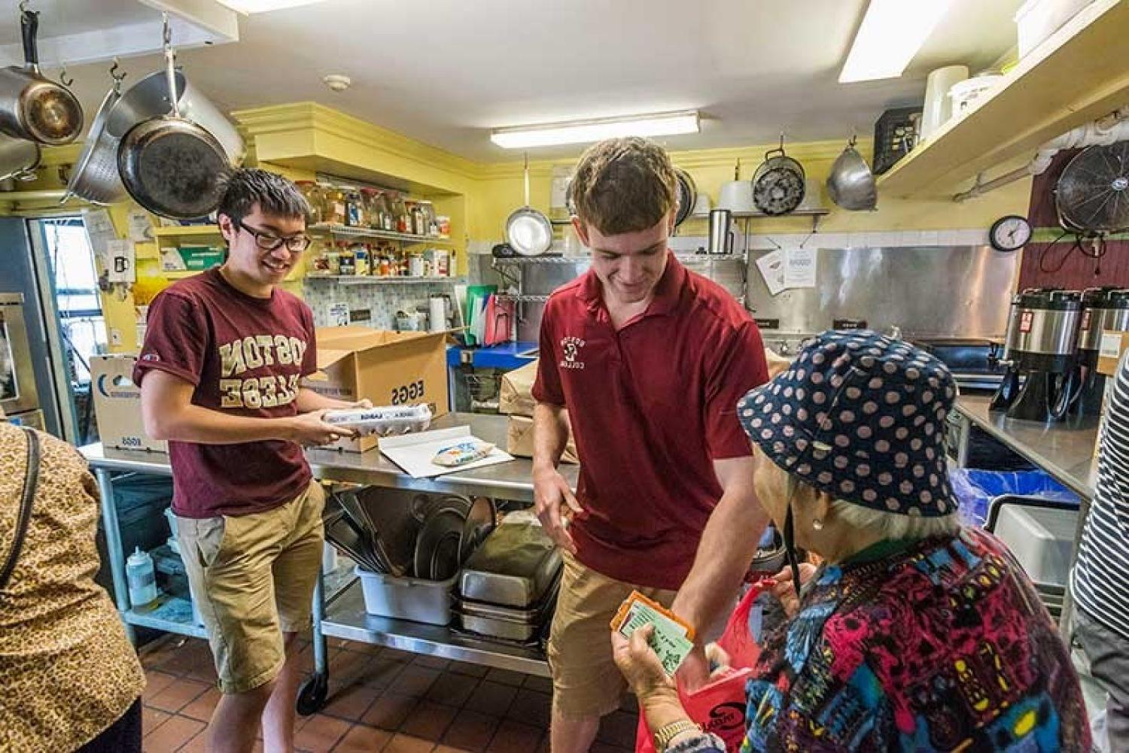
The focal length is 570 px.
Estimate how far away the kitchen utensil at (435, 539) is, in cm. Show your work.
Opposite edges: (447, 506), (437, 581)
Actual size ≈ 28.8 cm
Apparent size = √((447 - 437)² + (581 - 506)²) = 76 px
Distance from the camera = focal length · actual size / apparent size = 570 · 28.8 / 76 = 216.0 cm
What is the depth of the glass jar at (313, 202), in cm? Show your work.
Opposite edges: (306, 180), (322, 222)
Actual size ≈ 27.8 cm
Apparent size = √((322 - 306)² + (222 - 180)²) = 45 px
Distance from the camera = focal length · actual size / apparent size = 570 · 27.8 / 45 = 352.1 cm
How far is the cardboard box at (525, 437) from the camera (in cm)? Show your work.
Opposite edges: (506, 436), (576, 445)
Actual size ≈ 24.6 cm
Apparent size = √((576 - 506)² + (445 - 436)²) = 71 px
Distance from the camera = focal length · actual size / apparent size = 570 · 24.6 / 71 = 197.5 cm
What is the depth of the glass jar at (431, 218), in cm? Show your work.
Opposite edges: (427, 201), (433, 236)
Actual size ≈ 28.5 cm
Apparent size = √((433 - 427)² + (236 - 201)²) = 36 px
Distance from the camera = focal length · actual size / apparent size = 570 · 28.5 / 36 = 451.2 cm
